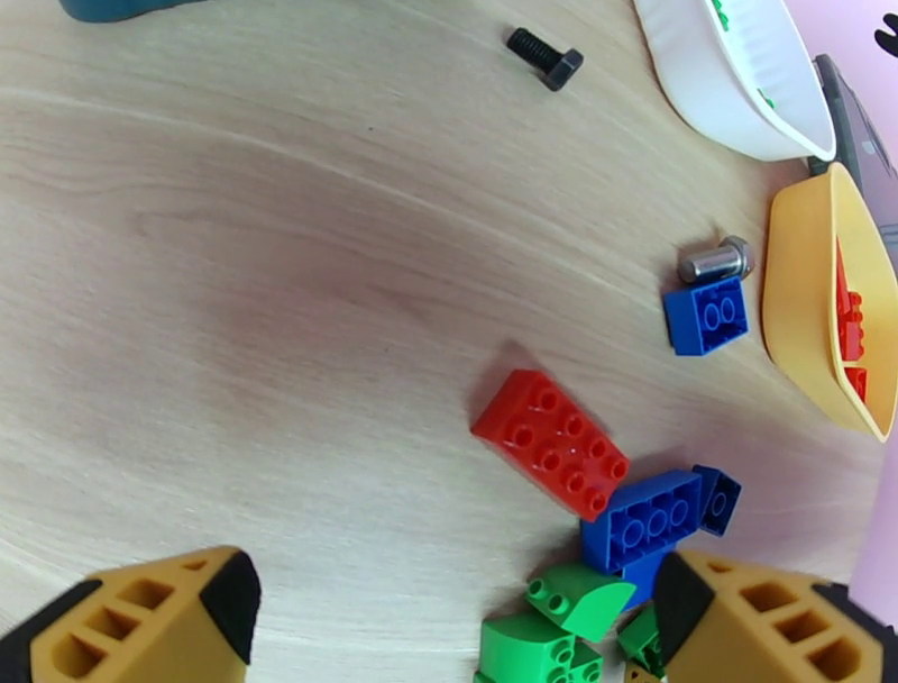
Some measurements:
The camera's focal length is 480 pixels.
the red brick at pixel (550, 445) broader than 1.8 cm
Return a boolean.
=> true
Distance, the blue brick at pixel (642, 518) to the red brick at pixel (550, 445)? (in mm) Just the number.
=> 67
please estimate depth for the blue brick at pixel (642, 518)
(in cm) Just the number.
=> 19.1
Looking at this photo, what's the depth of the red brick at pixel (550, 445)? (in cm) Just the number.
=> 17.1
